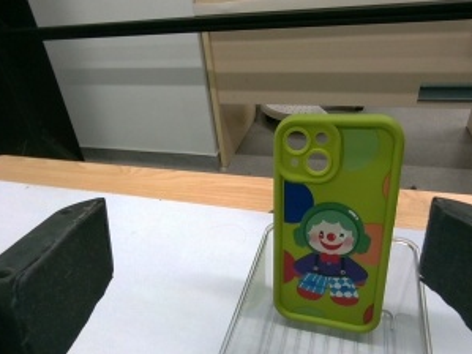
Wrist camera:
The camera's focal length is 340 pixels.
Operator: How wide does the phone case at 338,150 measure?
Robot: It's about 7.4 cm across.
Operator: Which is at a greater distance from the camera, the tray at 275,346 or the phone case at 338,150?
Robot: The tray sits farther back.
